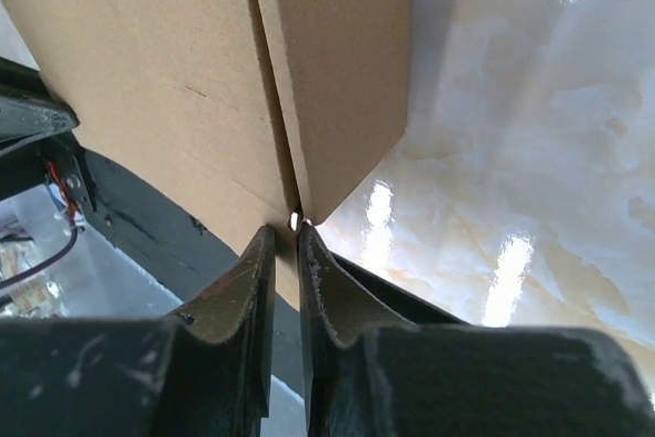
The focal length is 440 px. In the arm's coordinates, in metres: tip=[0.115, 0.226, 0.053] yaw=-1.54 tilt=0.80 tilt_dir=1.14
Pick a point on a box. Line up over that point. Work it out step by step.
Box: pixel (222, 42)
Where the gripper would land: (364, 182)
Offset right in the picture ~ -0.004 m
Offset up in the picture ~ 0.067 m
Picture right, in the arm's axes = (cos(yaw), sin(yaw)) = (cos(-1.54), sin(-1.54)) = (0.031, -1.000)
Picture up, in the arm's axes = (-sin(yaw), cos(yaw)) = (1.000, 0.031)
Move = offset right * picture right + offset up * picture up = -0.004 * (0.031, -1.000) + 0.067 * (1.000, 0.031) = (0.067, 0.006) m
Goal = tip + move = (0.115, 0.226) + (0.067, 0.006) = (0.182, 0.232) m
Length of the move = sqrt(0.067**2 + 0.006**2) = 0.067 m
Lined up already (within 0.02 m)? 0.067 >= 0.02, so no
